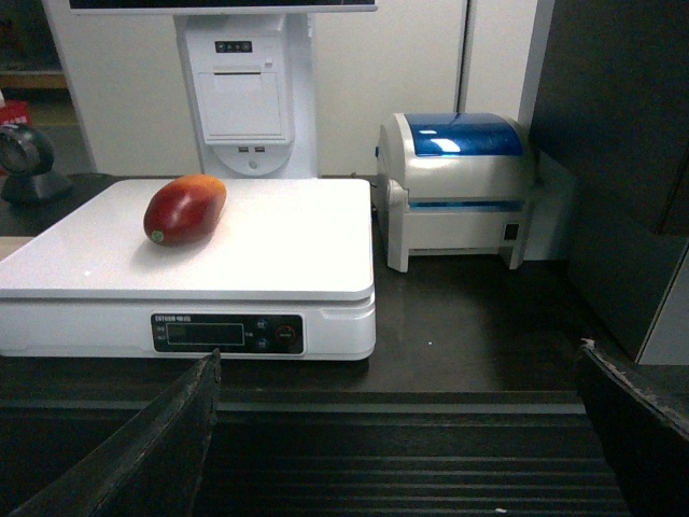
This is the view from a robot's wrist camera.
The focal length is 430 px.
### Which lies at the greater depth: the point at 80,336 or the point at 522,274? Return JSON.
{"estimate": "point at 522,274"}

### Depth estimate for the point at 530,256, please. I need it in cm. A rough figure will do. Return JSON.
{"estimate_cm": 57}

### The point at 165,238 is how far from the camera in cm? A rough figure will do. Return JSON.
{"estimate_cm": 39}

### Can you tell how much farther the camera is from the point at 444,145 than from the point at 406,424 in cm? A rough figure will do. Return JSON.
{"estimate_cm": 10}

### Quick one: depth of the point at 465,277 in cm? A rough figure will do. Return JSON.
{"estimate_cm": 55}

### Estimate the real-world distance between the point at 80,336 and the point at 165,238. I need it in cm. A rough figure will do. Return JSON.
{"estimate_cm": 12}

